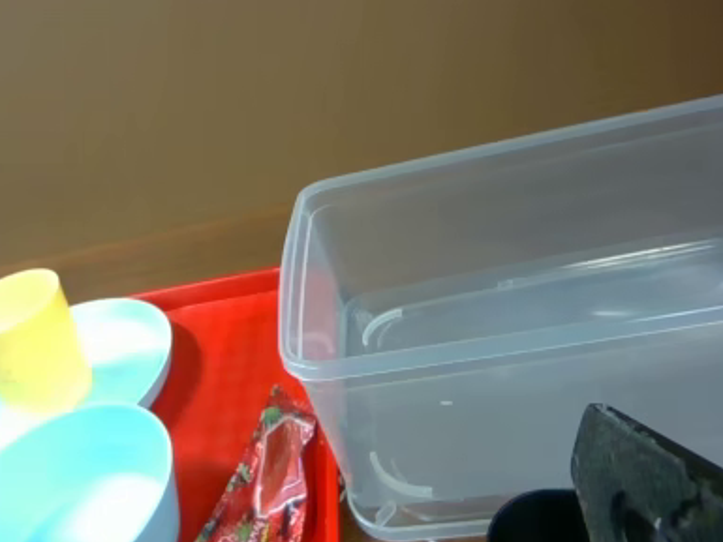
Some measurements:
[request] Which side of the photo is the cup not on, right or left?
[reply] right
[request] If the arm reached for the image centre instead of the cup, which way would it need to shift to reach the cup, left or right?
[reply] left
